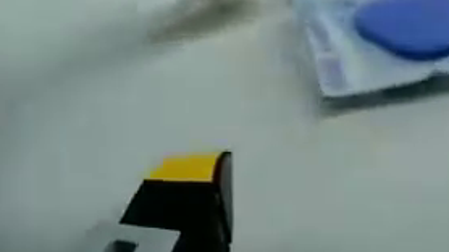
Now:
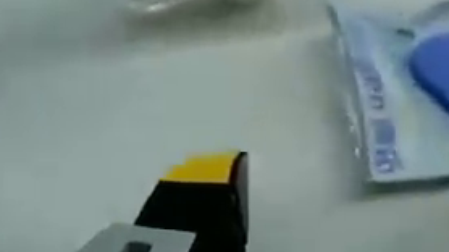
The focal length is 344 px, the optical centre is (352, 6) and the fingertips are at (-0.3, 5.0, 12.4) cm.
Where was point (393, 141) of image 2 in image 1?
[340, 71]
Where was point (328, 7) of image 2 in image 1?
out of view
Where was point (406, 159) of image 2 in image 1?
[351, 81]
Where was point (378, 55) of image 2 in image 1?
[326, 18]
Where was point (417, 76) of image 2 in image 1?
[361, 30]
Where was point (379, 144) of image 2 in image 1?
[327, 73]
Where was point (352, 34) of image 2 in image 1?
[305, 7]
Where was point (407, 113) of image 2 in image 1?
[352, 54]
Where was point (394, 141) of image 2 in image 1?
[341, 71]
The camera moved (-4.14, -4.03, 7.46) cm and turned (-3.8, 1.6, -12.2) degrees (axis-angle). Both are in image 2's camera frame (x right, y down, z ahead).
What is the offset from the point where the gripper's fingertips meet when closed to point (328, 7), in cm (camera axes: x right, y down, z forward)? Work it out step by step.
In image 1: out of view, so can't triangulate
Estimated depth ≈ 20.7 cm
Right of the camera = (x − centre x) × depth / focal length = (328 − 352) × 20.7 / 344 = -1.4 cm
Down from the camera = (y − centre y) × depth / focal length = (7 − 6) × 20.7 / 344 = 0.1 cm
Offset = (right, down, depth) − fingertips = (-1.4, 0.1, 20.7) − (-0.3, 5.0, 12.4) = (-1.1, -4.9, 8.3) cm
Between the fingers? no
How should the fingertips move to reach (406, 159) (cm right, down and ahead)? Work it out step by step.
In image 1: (351, 81)
Lens distortion: too large to triangulate
Estimated depth ≈ 15.2 cm
Right of the camera ≈ 2.6 cm
Down from the camera ≈ 7.3 cm
Offset = (right, down, depth) − fingertips = (2.6, 7.3, 15.2) − (-0.3, 5.0, 12.4) = (2.9, 2.3, 2.8) cm
Between the fingers? no
